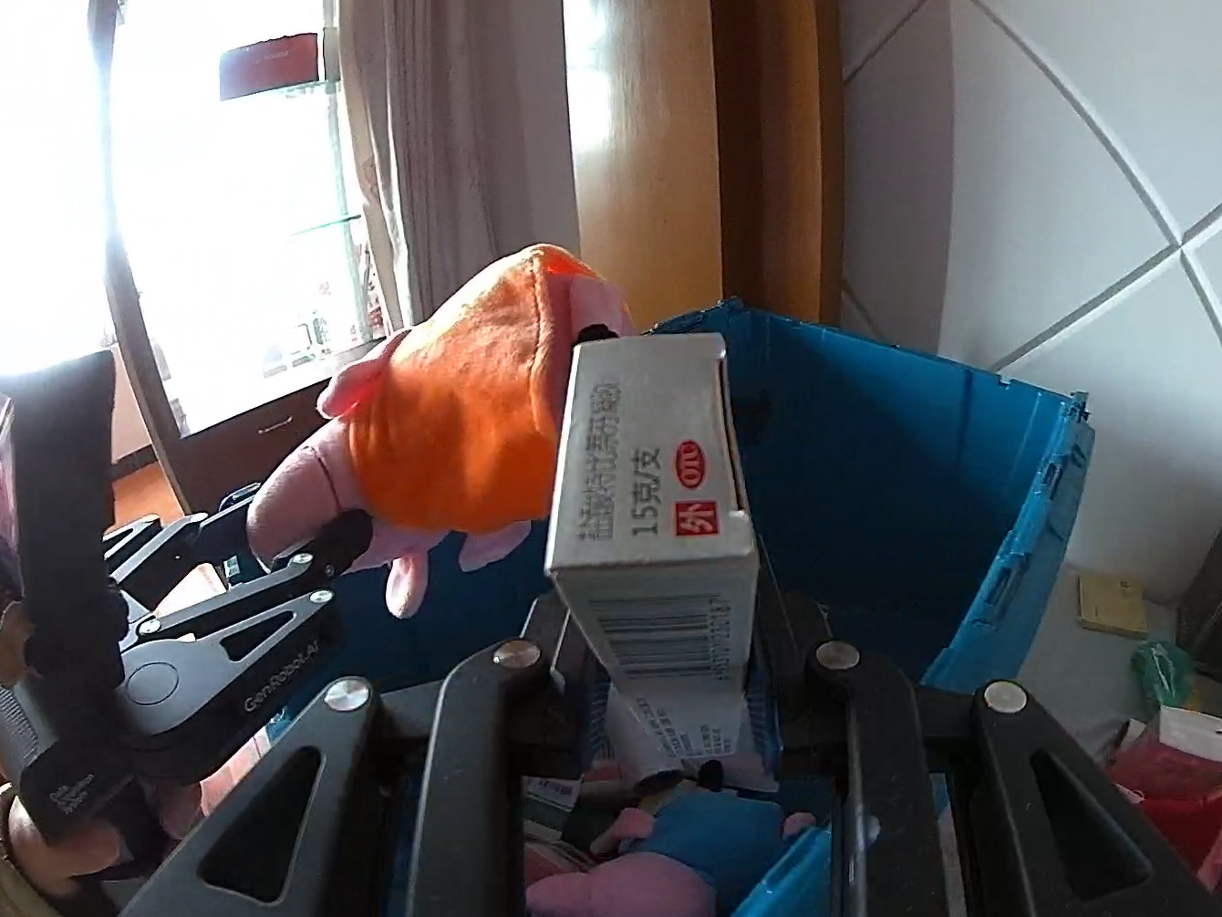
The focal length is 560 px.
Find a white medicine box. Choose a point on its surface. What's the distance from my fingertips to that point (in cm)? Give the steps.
Where the fingertips would meet: at (675, 561), depth ≈ 12.9 cm
White medicine box: at (655, 501), depth ≈ 7.2 cm
Forward = object depth − fingertip depth = 7.2 − 12.9 = -5.7 cm
Right of the fingertips ≈ -0.3 cm
Down from the fingertips ≈ -2.4 cm
Straight-line distance = √(forward² + right² + down²) = √((-5.7)² + (-0.3)² + (-2.4)²) = 6.2 cm
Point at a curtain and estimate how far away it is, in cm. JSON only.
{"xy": [436, 63], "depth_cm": 109.3}
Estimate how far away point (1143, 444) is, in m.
0.501
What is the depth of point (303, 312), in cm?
133.6
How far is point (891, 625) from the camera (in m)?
0.562
